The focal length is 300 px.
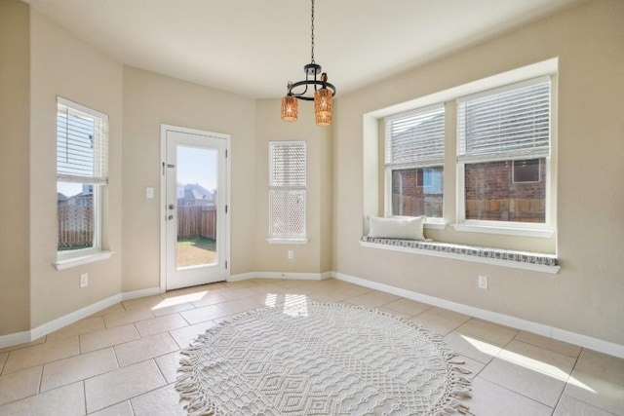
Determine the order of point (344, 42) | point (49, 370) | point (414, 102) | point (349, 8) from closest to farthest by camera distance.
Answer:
1. point (49, 370)
2. point (349, 8)
3. point (344, 42)
4. point (414, 102)

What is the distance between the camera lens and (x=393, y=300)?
3629mm

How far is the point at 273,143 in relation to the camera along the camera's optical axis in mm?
4609

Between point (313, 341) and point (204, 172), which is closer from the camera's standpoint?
point (313, 341)

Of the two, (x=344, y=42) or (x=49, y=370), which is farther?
(x=344, y=42)

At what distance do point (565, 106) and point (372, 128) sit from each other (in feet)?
7.25

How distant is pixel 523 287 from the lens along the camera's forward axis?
2.79m

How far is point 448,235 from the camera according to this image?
3654 mm

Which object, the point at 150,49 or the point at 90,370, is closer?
the point at 90,370

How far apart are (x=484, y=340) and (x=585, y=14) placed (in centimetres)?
282

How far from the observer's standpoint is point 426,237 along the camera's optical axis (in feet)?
12.7

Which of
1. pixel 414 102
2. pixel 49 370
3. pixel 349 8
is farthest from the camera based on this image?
pixel 414 102

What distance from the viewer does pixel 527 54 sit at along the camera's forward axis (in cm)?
274

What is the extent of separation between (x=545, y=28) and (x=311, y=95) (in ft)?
9.01

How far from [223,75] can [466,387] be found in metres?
4.00

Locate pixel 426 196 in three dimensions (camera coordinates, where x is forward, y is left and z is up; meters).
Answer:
(3.94, -1.50, 0.15)

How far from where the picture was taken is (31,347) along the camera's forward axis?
2438 mm

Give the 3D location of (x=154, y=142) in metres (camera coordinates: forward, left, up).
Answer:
(3.77, 1.97, 0.82)

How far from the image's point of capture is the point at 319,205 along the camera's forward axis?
4.54 metres

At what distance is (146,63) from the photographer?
3.52 m

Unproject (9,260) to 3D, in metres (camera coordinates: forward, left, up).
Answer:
(2.48, 2.50, -0.43)

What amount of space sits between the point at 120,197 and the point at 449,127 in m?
4.00

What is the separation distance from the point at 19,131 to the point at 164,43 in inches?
59.1
